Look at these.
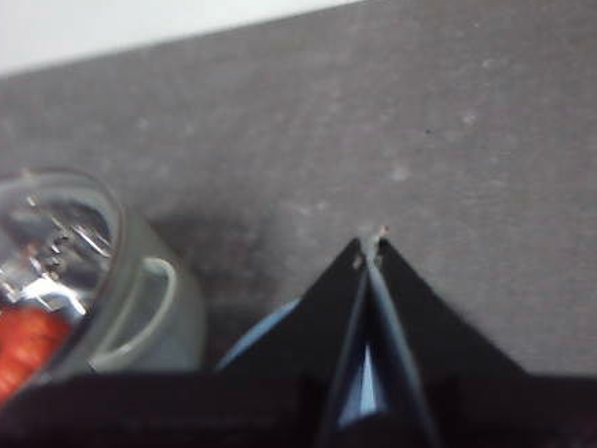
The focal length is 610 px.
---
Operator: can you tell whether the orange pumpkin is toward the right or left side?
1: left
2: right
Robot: 1
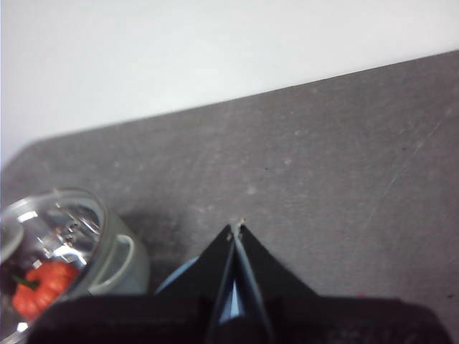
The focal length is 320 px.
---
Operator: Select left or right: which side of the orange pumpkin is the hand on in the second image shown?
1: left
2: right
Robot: 2
